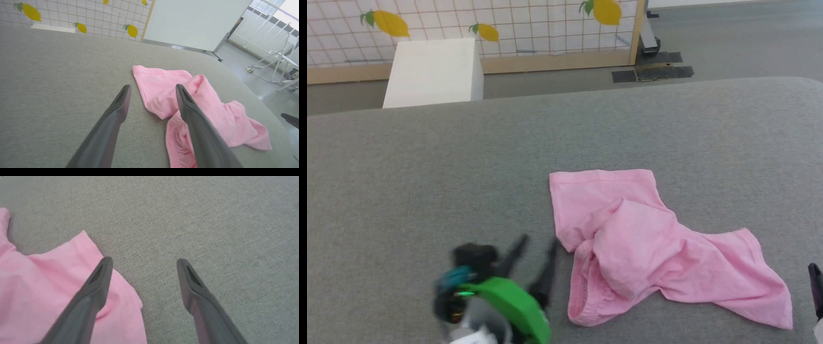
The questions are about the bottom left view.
**camera to the garment at (121, 325) distance pls
A. 14.8 cm B. 5.7 cm C. 9.2 cm**
A

**What's the range from the camera to the surface at (120, 253)?
A. 18.2 cm B. 29.0 cm C. 11.4 cm**
A

**Along the viewing direction, how far away is the surface at (28, 245)?
A. 43.5 cm B. 20.7 cm**
B

**So how far away from us is the surface at (297, 239) in this picture?
A. 16.3 cm B. 35.4 cm**
A

